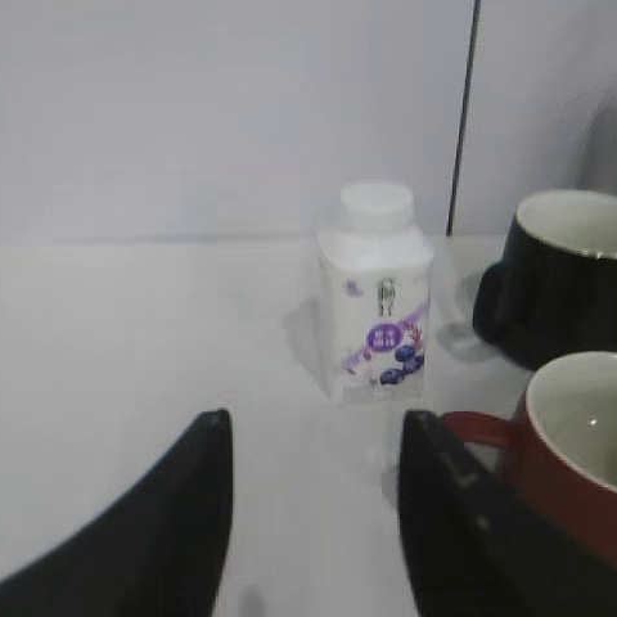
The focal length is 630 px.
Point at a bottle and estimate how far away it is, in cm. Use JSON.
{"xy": [374, 251], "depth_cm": 31.9}
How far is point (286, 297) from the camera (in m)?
0.46
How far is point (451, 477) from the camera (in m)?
0.09
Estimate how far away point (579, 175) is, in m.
0.51
